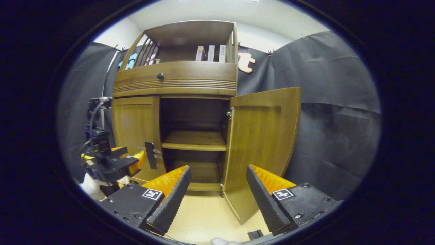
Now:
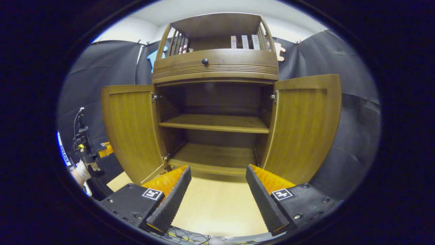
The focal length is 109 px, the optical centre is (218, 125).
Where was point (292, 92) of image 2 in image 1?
[245, 109]
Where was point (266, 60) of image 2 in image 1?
[225, 74]
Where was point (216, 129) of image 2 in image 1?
[171, 147]
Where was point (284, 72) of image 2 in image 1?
[250, 85]
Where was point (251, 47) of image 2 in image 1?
[216, 59]
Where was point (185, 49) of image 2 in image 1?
[152, 59]
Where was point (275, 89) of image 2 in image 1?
[230, 106]
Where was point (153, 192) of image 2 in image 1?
on the gripper
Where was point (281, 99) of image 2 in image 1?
[236, 116]
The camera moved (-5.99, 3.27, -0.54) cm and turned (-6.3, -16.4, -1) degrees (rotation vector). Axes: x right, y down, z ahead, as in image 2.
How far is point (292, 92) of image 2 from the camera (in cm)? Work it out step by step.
In image 1: (245, 109)
Lens distortion: too large to triangulate
Depth by eye ≈ 24.0 cm
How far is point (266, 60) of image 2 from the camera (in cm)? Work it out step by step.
In image 1: (225, 74)
Lens distortion: too large to triangulate
Depth by eye ≈ 32.0 cm
